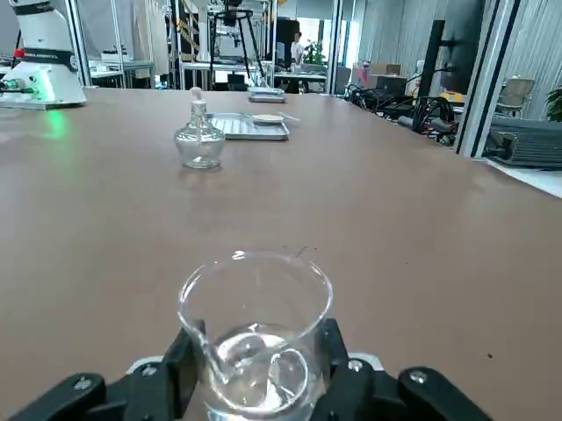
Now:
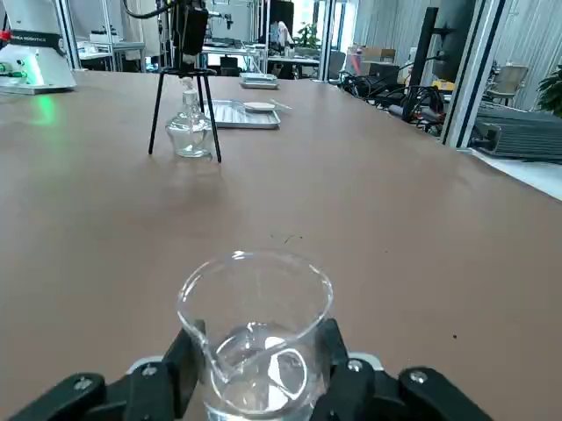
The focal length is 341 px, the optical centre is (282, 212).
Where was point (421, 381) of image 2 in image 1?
on the gripper
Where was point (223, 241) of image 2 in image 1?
[234, 252]
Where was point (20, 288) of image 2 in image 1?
[21, 300]
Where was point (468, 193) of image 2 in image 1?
[486, 202]
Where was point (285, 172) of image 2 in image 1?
[296, 182]
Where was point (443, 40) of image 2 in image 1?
[451, 52]
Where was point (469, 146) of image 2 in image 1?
[484, 155]
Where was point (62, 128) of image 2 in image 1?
[72, 141]
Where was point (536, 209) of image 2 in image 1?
[561, 217]
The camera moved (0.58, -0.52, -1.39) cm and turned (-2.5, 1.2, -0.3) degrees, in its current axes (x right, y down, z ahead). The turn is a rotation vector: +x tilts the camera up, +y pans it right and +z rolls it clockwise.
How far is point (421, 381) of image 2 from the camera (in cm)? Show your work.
Match in image 1: it moves with the camera, so can't triangulate
Depth: about 9.5 cm
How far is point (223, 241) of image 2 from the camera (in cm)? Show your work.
Match in image 1: (234, 252)
Lens distortion: small
With the camera's turn undone = (234, 252) rotated by (2.5, -1.2, 0.3) degrees = (227, 237)
Parallax in x = 227 - 223 = 4 px, too small to triangulate
Depth: about 31.8 cm
